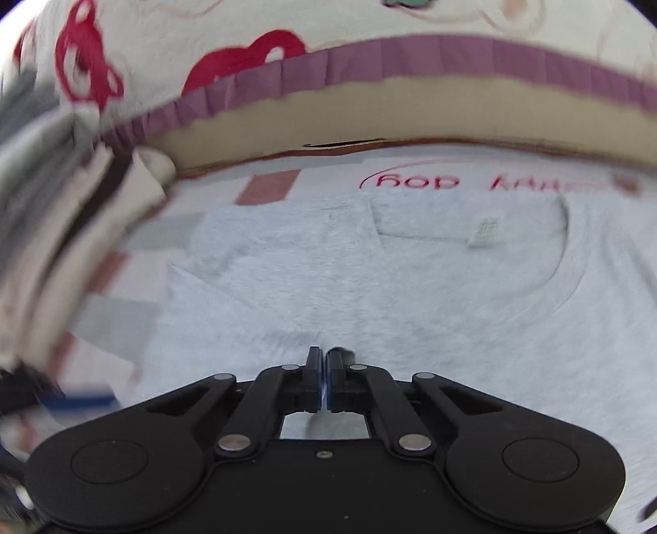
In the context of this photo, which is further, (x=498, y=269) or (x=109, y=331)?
(x=109, y=331)

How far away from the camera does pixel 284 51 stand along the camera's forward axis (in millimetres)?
273

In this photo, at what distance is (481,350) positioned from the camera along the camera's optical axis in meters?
0.159

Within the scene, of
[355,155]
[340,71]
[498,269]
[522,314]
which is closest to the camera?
[522,314]

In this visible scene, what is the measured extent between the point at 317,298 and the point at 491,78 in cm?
29.5

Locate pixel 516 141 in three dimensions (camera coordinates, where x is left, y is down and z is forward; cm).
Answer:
(-23.0, -17.5, 28.4)

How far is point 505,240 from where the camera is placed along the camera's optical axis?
0.209 metres

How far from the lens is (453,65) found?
0.780 feet

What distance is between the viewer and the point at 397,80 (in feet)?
0.905

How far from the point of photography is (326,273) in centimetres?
22.8

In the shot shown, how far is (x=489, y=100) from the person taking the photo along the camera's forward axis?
25.7 cm

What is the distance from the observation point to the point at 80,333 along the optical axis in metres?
0.288

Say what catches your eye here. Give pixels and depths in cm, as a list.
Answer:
- checked blanket (267, 186): 34.8 cm

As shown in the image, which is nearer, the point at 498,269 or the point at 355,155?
the point at 498,269

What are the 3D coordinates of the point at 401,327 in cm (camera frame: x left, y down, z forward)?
(-4.7, 2.4, 18.3)

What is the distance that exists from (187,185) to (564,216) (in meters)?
0.495

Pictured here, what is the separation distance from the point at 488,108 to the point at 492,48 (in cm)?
7.5

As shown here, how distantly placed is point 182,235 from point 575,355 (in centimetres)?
39.2
